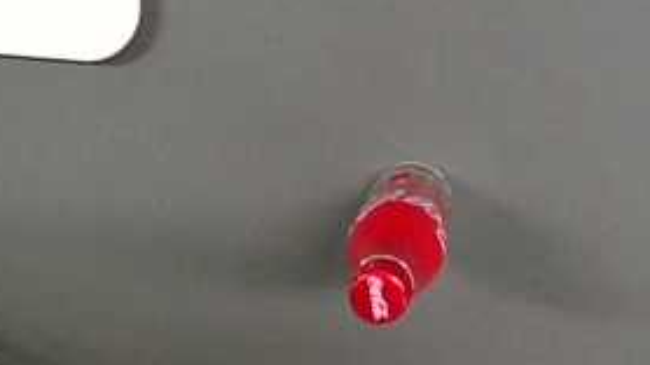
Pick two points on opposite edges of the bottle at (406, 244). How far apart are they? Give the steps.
Real span ≈ 5.1 cm
Opposite edges: (347, 240), (445, 248)
Apparent span = √((445 - 347)² + (248 - 240)²) = 98 px
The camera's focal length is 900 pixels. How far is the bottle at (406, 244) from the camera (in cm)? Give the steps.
Depth = focal length × real span / apparent span = 900 × 5.1 / 98 = 46.8 cm
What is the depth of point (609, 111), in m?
0.571
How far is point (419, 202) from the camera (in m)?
0.486
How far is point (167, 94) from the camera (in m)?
0.579
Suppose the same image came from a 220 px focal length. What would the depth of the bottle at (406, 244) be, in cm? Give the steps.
Depth = focal length × real span / apparent span = 220 × 5.1 / 98 = 11.4 cm
